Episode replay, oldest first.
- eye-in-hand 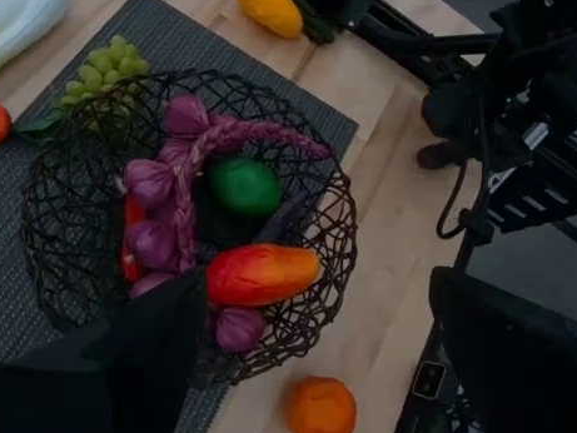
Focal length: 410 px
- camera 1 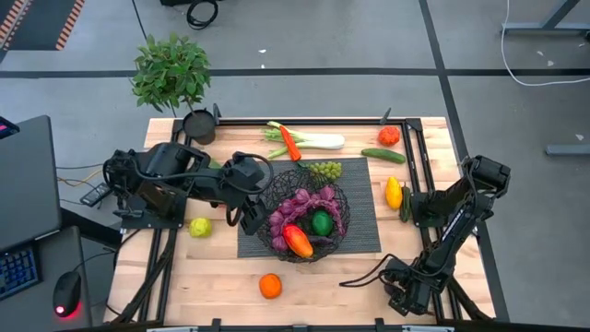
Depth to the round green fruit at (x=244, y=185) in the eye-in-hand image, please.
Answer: The distance from the camera to the round green fruit at (x=244, y=185) in the eye-in-hand image is 43.7cm.
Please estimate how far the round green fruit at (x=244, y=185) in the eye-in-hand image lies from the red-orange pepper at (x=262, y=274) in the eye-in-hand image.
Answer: Measured in 3D, the distance from the round green fruit at (x=244, y=185) in the eye-in-hand image to the red-orange pepper at (x=262, y=274) in the eye-in-hand image is 10.4cm.
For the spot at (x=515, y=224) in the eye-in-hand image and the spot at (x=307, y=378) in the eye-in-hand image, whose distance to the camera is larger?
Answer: Seen from the camera, of the spot at (x=515, y=224) in the eye-in-hand image and the spot at (x=307, y=378) in the eye-in-hand image the further one is the spot at (x=515, y=224) in the eye-in-hand image.
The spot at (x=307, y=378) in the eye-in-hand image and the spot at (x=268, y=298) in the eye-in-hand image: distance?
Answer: Straight-line distance, the spot at (x=307, y=378) in the eye-in-hand image to the spot at (x=268, y=298) in the eye-in-hand image: 11.6cm.
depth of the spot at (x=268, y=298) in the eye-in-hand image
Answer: Looking through the camera, the spot at (x=268, y=298) in the eye-in-hand image is about 39.4cm away.
